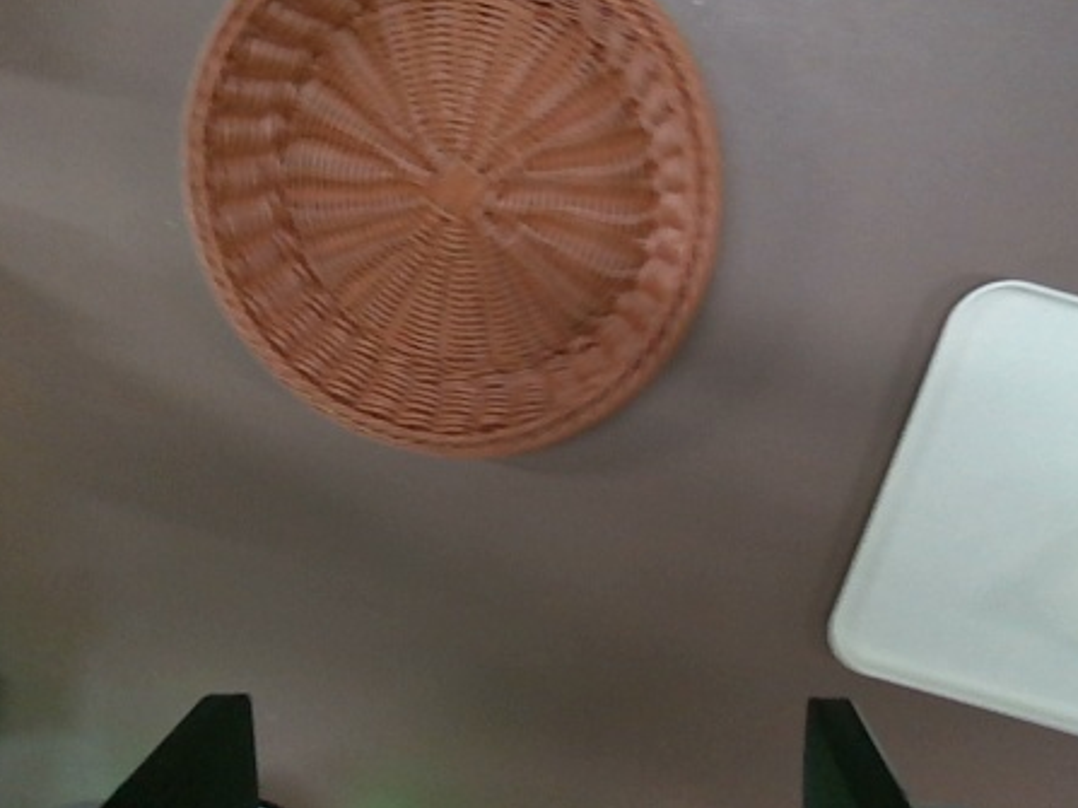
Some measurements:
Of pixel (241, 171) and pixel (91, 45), pixel (91, 45) is lower.
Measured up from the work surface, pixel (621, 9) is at 2.3 inches.
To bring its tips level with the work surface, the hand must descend 16.2 inches.
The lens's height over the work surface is 21.6 inches.
